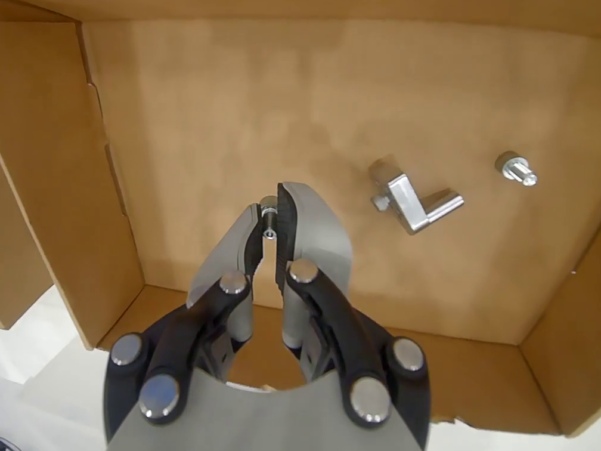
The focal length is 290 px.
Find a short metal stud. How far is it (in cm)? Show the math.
Position in the image: (515, 167)
Endpoints: (497, 158), (537, 179)
Apparent size = √((537 - 497)² + (179 - 158)²) = 45 px
Actual size ≈ 2.1 cm
Depth = focal length · actual size / apparent size = 290 · 2.1 / 45 = 13.5 cm
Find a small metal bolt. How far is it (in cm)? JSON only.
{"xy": [269, 224], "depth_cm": 12.2}
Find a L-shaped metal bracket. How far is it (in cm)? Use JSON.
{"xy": [406, 201], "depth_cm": 14.5}
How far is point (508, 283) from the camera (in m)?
0.18
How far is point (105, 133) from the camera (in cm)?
18.4
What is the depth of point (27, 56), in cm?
12.6
